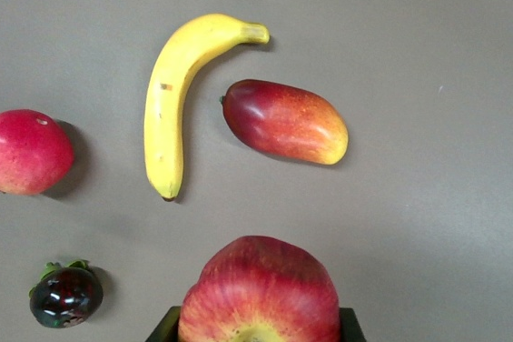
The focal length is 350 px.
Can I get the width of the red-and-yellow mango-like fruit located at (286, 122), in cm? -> About 6.3 cm.
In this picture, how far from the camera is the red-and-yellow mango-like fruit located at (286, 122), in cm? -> About 30.5 cm from the camera.
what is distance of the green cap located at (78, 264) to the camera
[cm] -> 37.0 cm or so.
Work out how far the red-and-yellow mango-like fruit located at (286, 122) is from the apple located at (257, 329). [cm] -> It's about 21.0 cm.
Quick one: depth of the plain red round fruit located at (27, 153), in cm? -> Approximately 30.5 cm.
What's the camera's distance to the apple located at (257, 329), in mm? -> Close to 131 mm.
